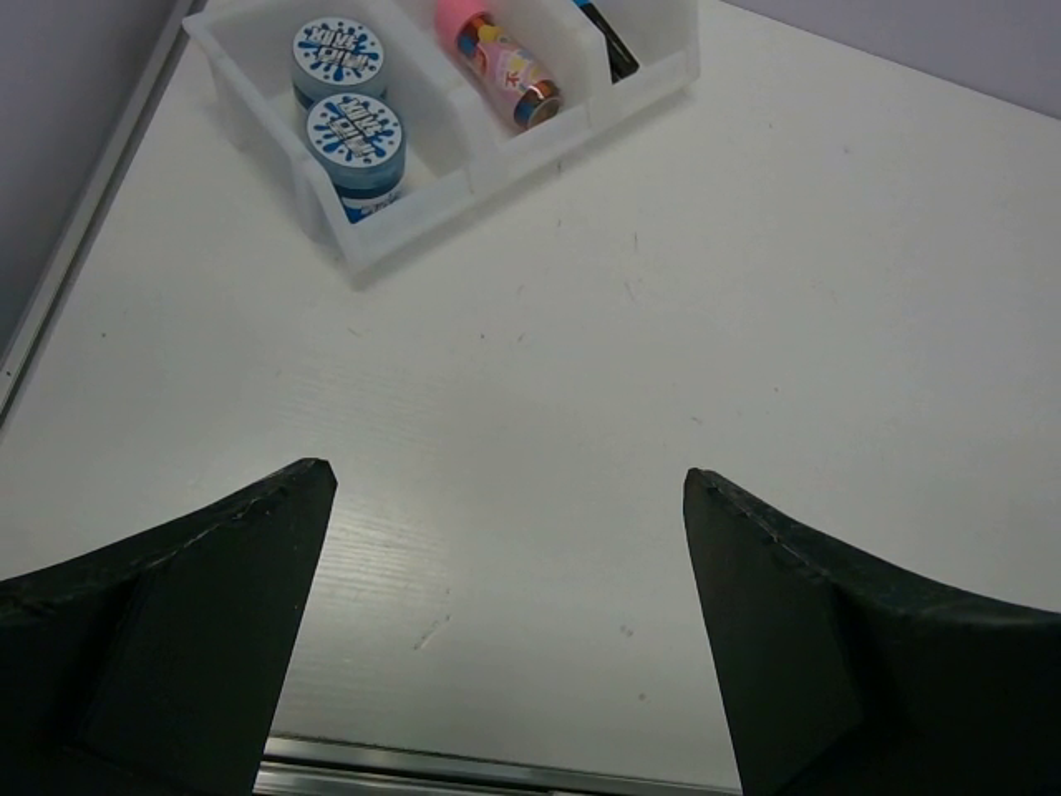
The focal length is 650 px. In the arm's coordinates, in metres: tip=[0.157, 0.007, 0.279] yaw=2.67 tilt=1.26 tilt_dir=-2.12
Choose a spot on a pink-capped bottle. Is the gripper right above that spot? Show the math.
Pink-capped bottle: pixel (521, 90)
Going straight down, the gripper lands at: (413, 587)
Gap right in the picture: about 0.049 m
Gap up in the picture: about 0.361 m
Picture right, in the arm's axes = (cos(yaw), sin(yaw)) = (cos(2.67), sin(2.67)) = (-0.891, 0.454)
Picture up, in the arm's axes = (-sin(yaw), cos(yaw)) = (-0.454, -0.891)
Move = gap right * picture right + gap up * picture up = 0.049 * (-0.891, 0.454) + 0.361 * (-0.454, -0.891) = (-0.208, -0.299) m
Goal = tip + move = (0.157, 0.007) + (-0.208, -0.299) = (-0.051, -0.292) m
Length of the move = sqrt((-0.208)^2 + (-0.299)^2) = 0.364 m
Lined up (within 0.02 m)? 0.364 >= 0.02, so no
